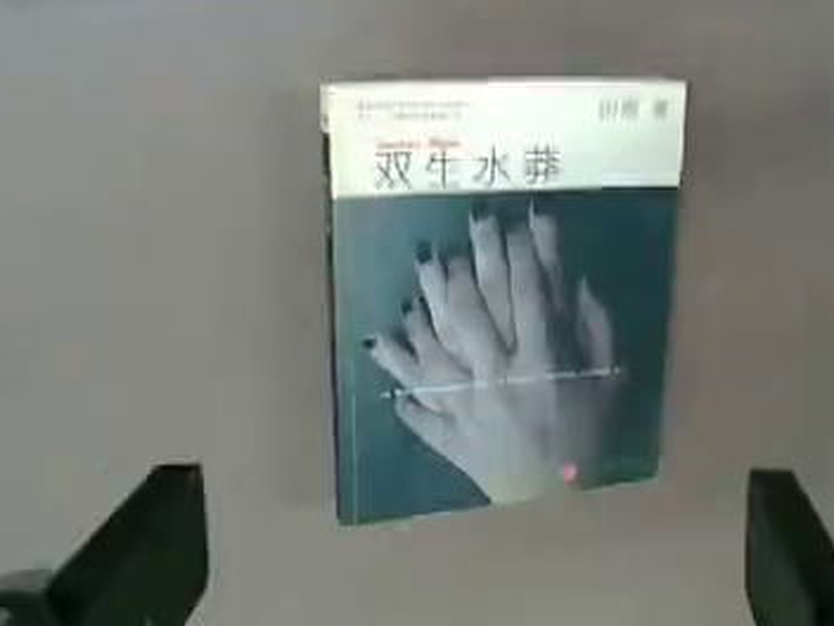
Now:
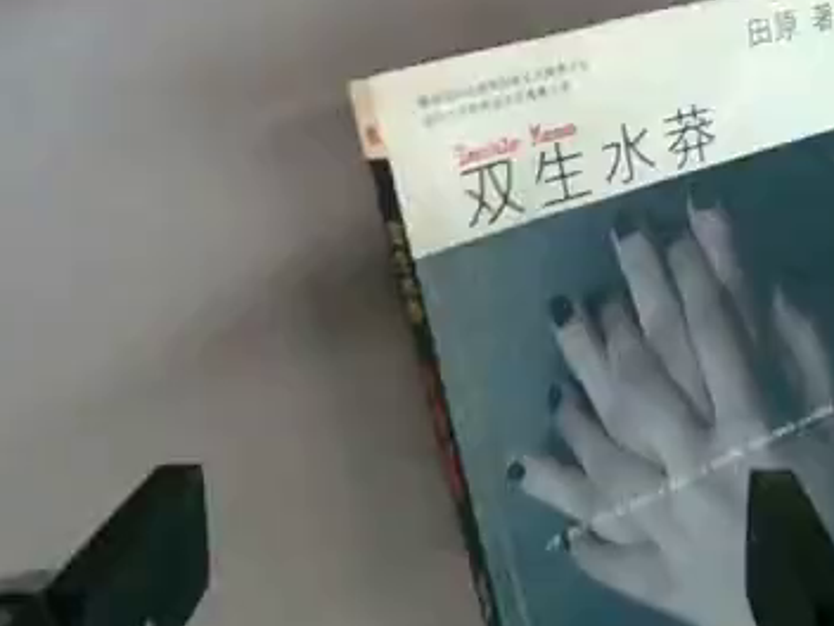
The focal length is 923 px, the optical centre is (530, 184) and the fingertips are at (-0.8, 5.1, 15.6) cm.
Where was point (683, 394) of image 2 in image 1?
[496, 329]
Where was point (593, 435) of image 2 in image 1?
[427, 336]
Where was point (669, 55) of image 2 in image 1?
[537, 112]
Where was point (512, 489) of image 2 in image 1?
[364, 353]
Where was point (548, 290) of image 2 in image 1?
[417, 239]
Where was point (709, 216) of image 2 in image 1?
[544, 220]
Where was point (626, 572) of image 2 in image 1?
[430, 429]
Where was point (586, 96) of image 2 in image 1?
[471, 124]
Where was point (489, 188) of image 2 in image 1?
[392, 167]
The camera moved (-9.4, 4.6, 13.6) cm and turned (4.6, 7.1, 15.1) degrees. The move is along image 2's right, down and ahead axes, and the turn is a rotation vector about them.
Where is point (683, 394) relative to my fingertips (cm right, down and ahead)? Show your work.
In image 1: (496, 329)
Lens distortion: small
With the camera's turn undone = (496, 329) rotated by (-4.6, -7.1, -15.1) degrees = (430, 426)
Parallax in x = 430 − 683 = -253 px
Pixels from centre = 430 − 530 = -100 px
Depth = (focal length × move right − pixels from centre × move ahead) / parallax = (923 × (-9.4) − (-100) × 13.6) / (-253) = (-8676.2 − (-1360)) / (-253) = -7316.2 / (-253) = 28.9 cm
Right of the camera = (x − centre x) × depth / focal length = (683 − 530) × 28.9 / 923 = 4.8 cm
Down from the camera = (y − centre y) × depth / focal length = (394 − 184) × 28.9 / 923 = 6.6 cm
Offset = (right, down, depth) − fingertips = (4.8, 6.6, 28.9) − (-0.8, 5.1, 15.6) = (5.6, 1.5, 13.3) cm
Between the fingers? no
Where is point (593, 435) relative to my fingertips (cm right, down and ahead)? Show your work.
In image 1: (427, 336)
Lens distortion: small
With the camera's turn undone = (427, 336) rotated by (-4.6, -7.1, -15.1) degrees = (363, 454)
Parallax in x = 363 − 593 = -230 px
Pixels from centre = 363 − 530 = -167 px
Depth = (focal length × move right − pixels from centre × move ahead) / parallax = (923 × (-9.4) − (-167) × 13.6) / (-230) = (-8676.2 − (-2271.2)) / (-230) = -6405 / (-230) = 27.8 cm
Right of the camera = (x − centre x) × depth / focal length = (593 − 530) × 27.8 / 923 = 1.9 cm
Down from the camera = (y − centre y) × depth / focal length = (435 − 184) × 27.8 / 923 = 7.6 cm
Offset = (right, down, depth) − fingertips = (1.9, 7.6, 27.8) − (-0.8, 5.1, 15.6) = (2.7, 2.5, 12.2) cm
Between the fingers? no
